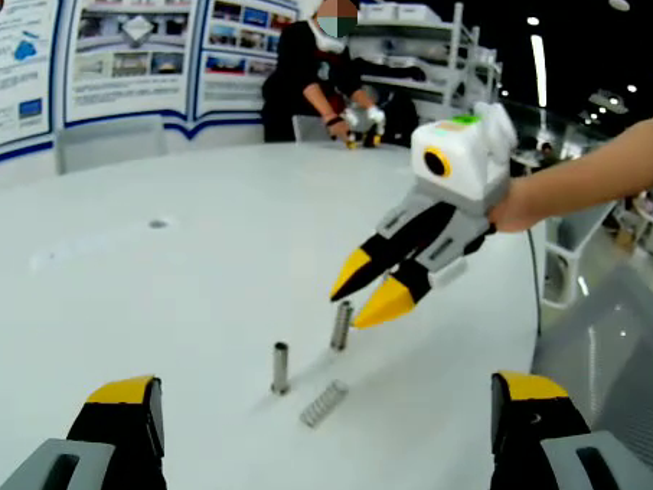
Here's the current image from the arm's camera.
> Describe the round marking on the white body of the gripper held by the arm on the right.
It is a yellow ring around a black center.
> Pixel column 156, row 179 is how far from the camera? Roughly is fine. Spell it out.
Twenty-eight inches
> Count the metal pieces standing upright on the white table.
Two pieces
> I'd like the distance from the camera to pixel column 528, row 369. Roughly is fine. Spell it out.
Twelve inches
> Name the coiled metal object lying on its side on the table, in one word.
Spring
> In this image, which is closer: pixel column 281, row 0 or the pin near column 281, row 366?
The pin near column 281, row 366
